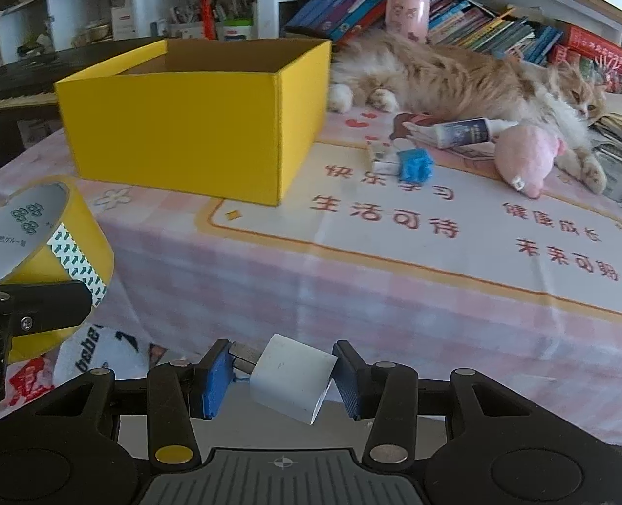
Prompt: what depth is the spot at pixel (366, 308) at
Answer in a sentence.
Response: The spot at pixel (366, 308) lies at roughly 0.259 m from the camera.

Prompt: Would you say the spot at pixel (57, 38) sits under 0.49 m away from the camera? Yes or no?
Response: No

